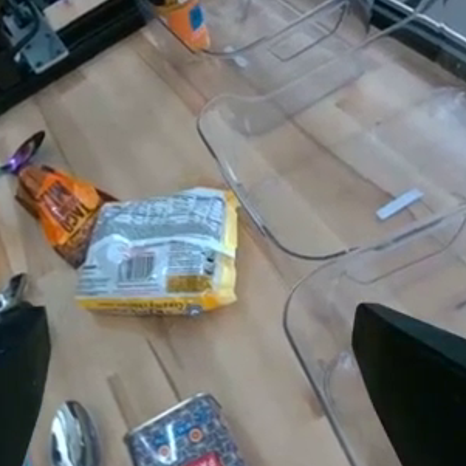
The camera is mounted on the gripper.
Width of the packet near (157, 271) please. Tell me briefly.
Just about 4.9 inches.
